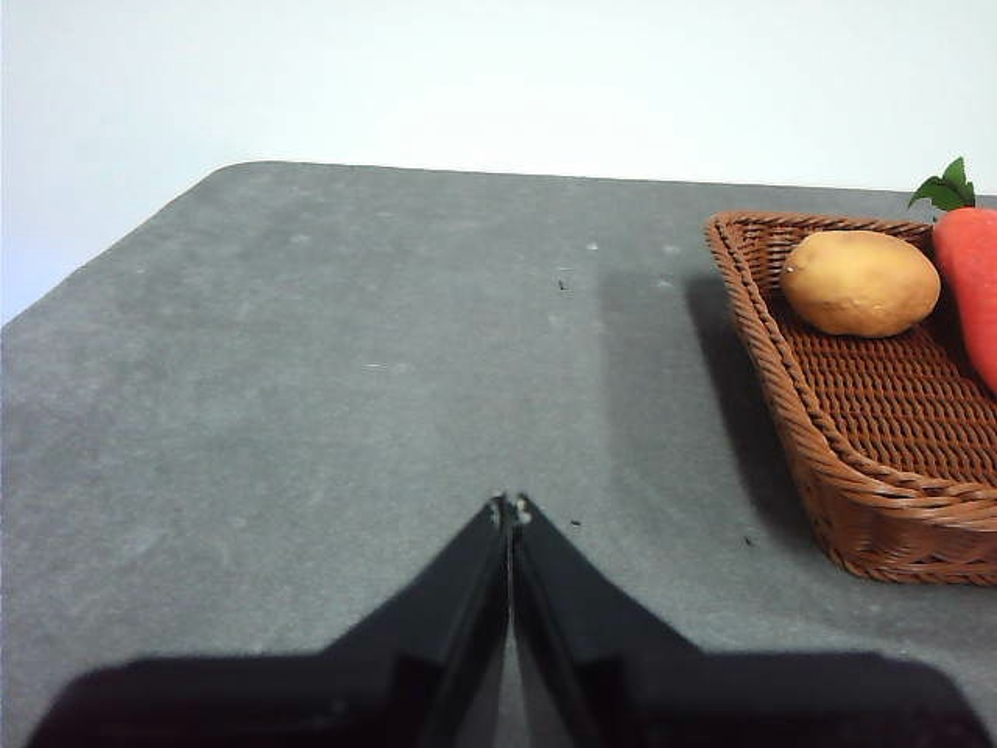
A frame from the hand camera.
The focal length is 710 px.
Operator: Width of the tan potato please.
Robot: About 6.1 centimeters across.
